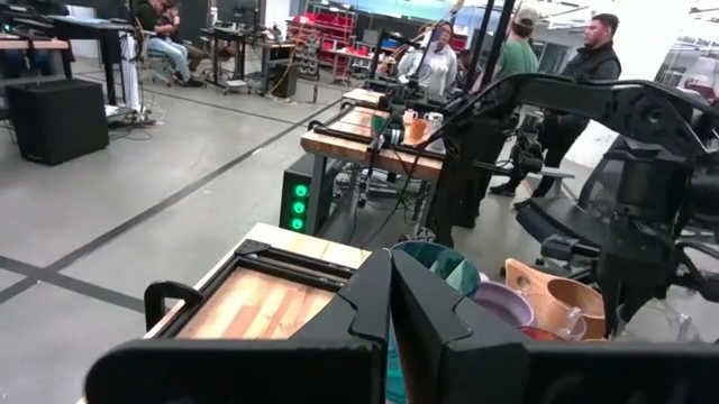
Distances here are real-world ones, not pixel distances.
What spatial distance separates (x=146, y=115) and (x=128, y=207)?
193.8 cm

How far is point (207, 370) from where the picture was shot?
0.034 m

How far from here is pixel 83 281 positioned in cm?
177.9

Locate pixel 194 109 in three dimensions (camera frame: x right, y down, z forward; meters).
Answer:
(-2.168, -1.244, 4.702)

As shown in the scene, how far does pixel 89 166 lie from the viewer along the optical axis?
2.859 meters

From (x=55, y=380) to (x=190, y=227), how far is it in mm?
1149

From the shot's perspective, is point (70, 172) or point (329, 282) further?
point (70, 172)

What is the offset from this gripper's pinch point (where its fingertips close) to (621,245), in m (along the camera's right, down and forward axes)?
(0.280, 0.026, 0.292)

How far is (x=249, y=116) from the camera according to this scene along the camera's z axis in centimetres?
489.9

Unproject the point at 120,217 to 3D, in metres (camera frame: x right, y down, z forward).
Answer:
(-1.554, 0.078, 2.326)

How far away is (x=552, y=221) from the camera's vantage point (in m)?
2.105

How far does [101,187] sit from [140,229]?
26.85 inches

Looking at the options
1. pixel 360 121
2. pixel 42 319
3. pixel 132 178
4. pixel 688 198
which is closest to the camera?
pixel 688 198

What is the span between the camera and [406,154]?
67.38 inches

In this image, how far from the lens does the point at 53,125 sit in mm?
2671

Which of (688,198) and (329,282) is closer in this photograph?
(688,198)

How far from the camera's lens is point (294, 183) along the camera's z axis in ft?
7.269

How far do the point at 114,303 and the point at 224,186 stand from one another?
1.396m

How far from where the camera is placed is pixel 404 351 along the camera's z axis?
3.33 inches

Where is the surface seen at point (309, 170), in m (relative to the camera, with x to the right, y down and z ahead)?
(-0.320, -0.215, 2.233)

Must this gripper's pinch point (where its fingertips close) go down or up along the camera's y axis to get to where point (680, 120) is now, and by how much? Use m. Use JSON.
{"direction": "up", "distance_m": 0.106}

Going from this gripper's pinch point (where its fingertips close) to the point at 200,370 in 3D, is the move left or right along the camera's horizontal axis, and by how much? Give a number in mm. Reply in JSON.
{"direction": "left", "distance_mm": 25}

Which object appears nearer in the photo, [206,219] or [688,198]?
[688,198]

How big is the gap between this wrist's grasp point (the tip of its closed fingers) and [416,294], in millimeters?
34

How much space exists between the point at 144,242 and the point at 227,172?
120.4cm

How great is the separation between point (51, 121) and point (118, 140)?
75.1 cm

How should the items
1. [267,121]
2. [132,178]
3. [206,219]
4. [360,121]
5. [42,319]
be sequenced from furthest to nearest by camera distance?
1. [267,121]
2. [132,178]
3. [206,219]
4. [360,121]
5. [42,319]
